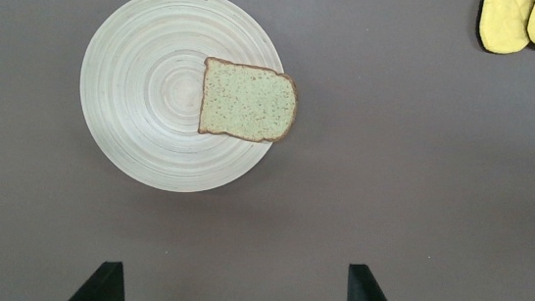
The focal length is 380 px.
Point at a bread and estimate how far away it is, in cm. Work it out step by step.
Position in the image: (249, 101)
Opposite edges: (203, 94), (296, 109)
Size in pixels = √((296 - 203)² + (109 - 94)²) = 94 px
Real size ≈ 14.0 cm
Distance from the camera = focal length · real size / size in pixels = 380 · 14.0 / 94 = 56.6 cm
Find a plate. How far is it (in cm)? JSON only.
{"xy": [142, 75], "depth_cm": 57.2}
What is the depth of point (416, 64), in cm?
60.7
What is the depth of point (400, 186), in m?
0.640
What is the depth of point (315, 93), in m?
0.606
